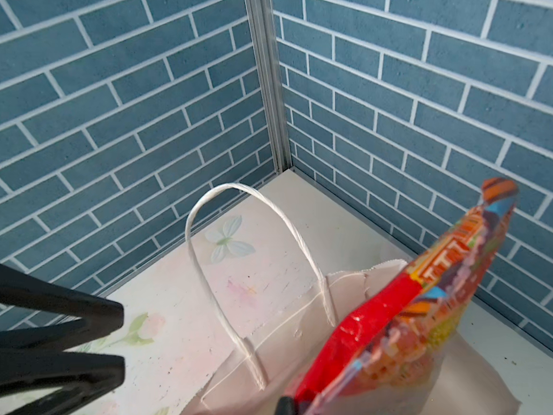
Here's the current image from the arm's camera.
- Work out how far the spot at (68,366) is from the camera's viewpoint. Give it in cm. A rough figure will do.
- It's roughly 12 centimeters from the lens.
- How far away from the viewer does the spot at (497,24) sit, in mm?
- Its depth is about 317 millimeters.
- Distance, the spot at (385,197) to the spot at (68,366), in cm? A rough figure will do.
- About 55 centimeters, straight-line.
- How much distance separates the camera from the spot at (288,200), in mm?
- About 699 millimeters.
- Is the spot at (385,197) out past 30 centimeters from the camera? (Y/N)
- Y
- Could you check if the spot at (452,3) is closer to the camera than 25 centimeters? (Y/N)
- N
